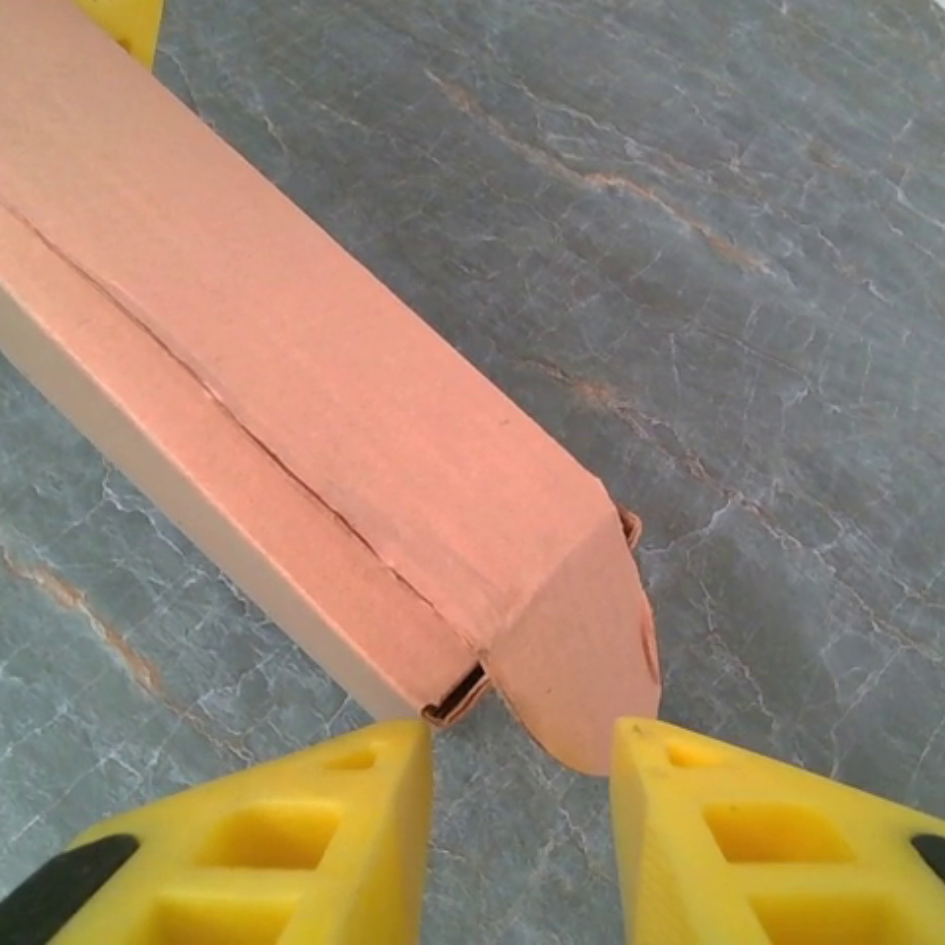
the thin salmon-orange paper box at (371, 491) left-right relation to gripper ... Left.
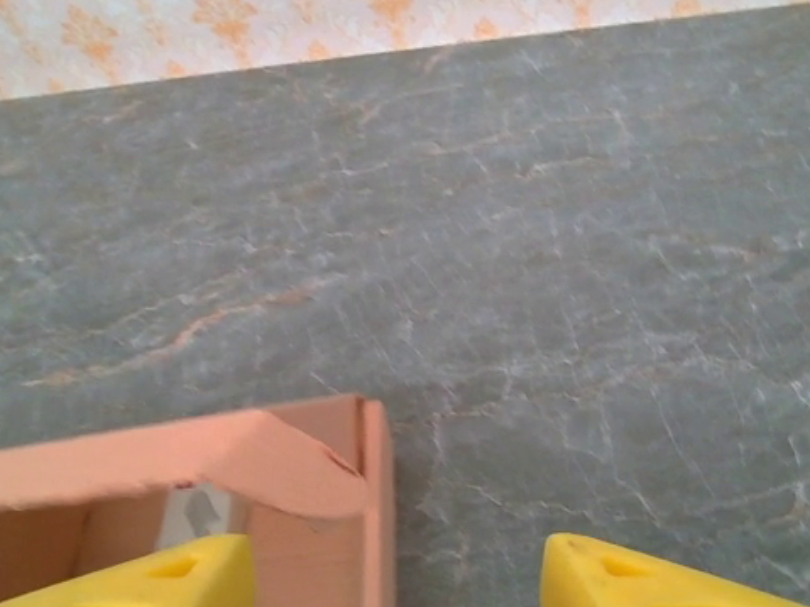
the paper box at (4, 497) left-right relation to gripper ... Left.
